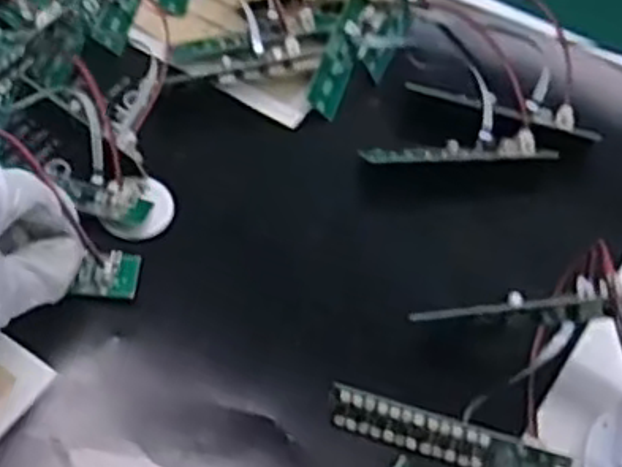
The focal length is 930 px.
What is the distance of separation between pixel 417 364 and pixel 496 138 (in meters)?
0.119

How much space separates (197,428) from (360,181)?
0.142 metres

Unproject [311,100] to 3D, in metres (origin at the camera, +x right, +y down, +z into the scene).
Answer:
(-0.002, -0.063, 0.446)

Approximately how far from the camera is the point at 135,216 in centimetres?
39.7

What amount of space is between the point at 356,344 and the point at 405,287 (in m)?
0.036

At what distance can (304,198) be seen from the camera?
0.422 meters

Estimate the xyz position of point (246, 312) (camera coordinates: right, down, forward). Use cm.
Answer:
(-2.8, 3.2, 38.2)

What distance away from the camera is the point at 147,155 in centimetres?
42.0

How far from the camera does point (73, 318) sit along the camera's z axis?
364mm

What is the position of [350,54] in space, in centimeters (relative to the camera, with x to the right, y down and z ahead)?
(1.8, -8.9, 47.0)

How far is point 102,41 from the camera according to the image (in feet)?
1.504

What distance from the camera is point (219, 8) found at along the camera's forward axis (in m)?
0.493

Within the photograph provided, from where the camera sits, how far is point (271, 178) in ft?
1.402

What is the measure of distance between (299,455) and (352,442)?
2.0 cm

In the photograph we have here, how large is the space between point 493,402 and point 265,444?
86 mm

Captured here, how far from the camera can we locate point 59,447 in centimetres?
33.2

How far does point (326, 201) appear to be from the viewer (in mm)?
422
